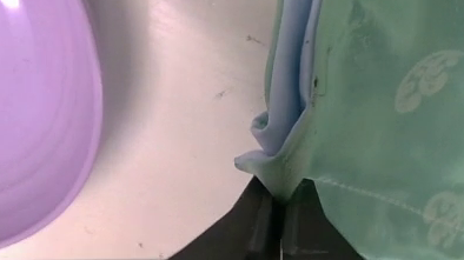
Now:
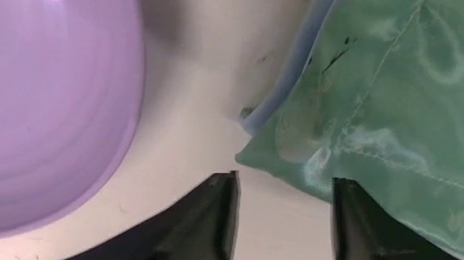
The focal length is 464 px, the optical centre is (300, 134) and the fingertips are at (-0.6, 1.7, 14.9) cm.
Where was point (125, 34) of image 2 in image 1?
[83, 53]
